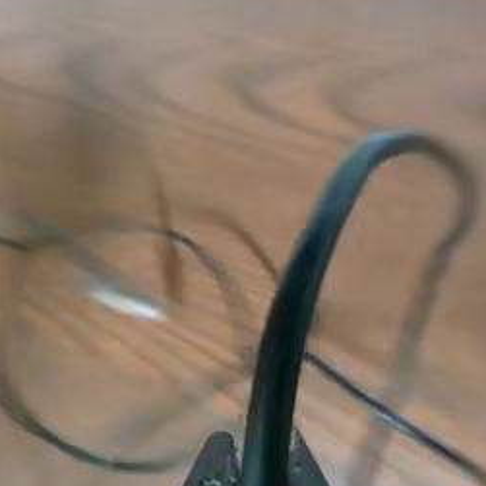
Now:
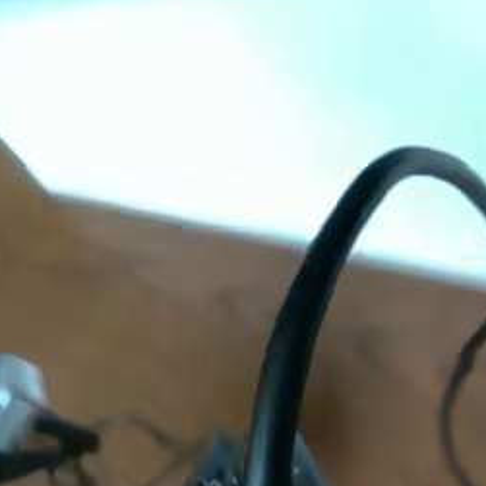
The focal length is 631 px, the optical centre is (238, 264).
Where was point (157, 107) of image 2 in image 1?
out of view
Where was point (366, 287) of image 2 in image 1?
[234, 13]
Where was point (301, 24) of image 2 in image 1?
out of view
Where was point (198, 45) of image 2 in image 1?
out of view
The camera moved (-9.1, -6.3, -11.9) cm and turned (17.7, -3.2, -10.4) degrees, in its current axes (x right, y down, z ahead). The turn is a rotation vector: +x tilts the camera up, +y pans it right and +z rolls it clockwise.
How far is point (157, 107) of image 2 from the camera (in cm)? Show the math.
In image 1: out of view, so can't triangulate
Depth ≈ 71.0 cm
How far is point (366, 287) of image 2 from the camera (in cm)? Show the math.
In image 1: (234, 13)
Lens distortion: small
Without the rotation = (234, 13) rotated by (-17.7, 3.2, 10.4) degrees = (294, 225)
Disparity in x = 294 - 366 = -72 px
Pixels from centre = 294 - 238 = 56 px
Depth = (focal length × move right - pixels from centre × move ahead) / disparity = (631 × (-9.1) - 56 × (-11.9)) / (-72) = (-5742.1 - (-666.4)) / (-72) = -5075.7 / (-72) = 70.5 cm
